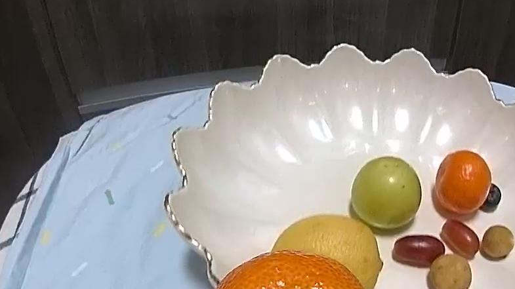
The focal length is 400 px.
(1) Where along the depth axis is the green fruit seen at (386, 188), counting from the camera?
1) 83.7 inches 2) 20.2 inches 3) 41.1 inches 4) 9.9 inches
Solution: 4
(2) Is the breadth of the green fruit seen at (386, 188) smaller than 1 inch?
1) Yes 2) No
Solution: 2
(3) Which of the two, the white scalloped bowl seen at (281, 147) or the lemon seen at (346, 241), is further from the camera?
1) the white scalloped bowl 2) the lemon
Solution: 1
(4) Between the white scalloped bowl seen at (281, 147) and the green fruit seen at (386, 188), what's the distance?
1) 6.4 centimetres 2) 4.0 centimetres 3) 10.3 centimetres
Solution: 3
